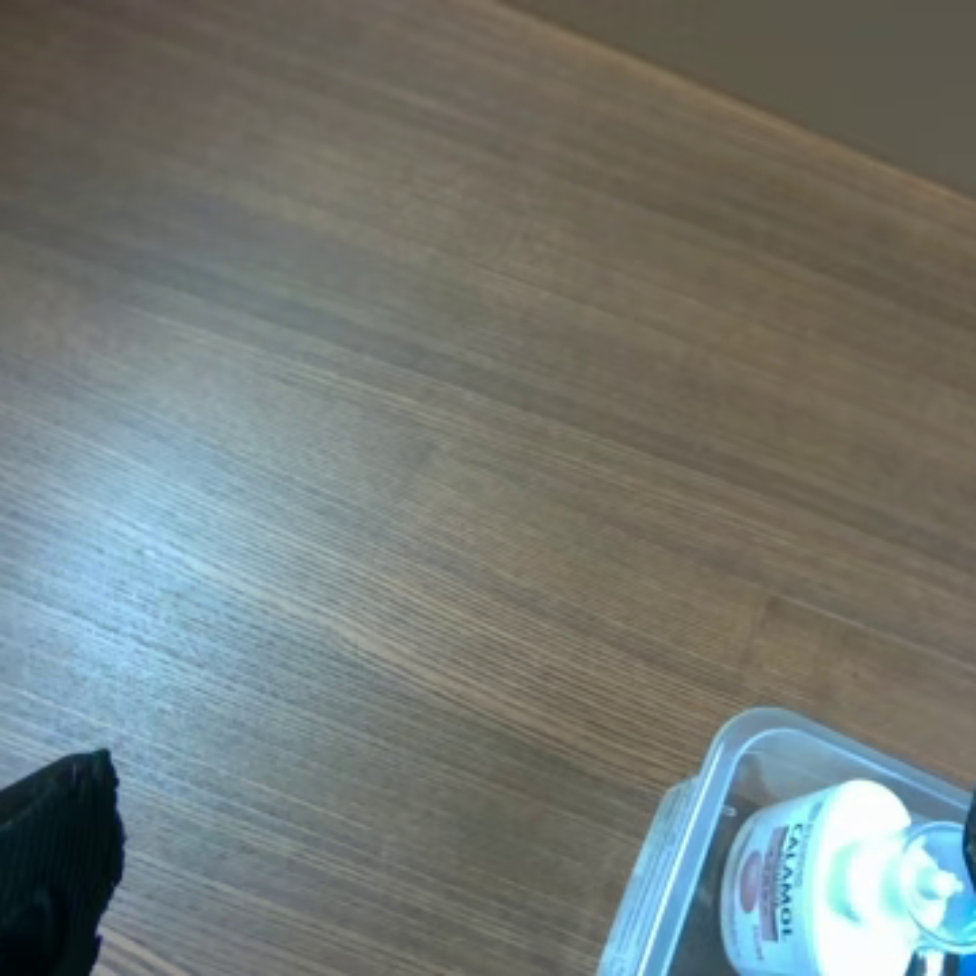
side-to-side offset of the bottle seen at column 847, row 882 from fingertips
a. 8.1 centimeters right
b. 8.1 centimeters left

a. 8.1 centimeters right

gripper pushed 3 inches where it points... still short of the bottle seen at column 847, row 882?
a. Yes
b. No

a. Yes

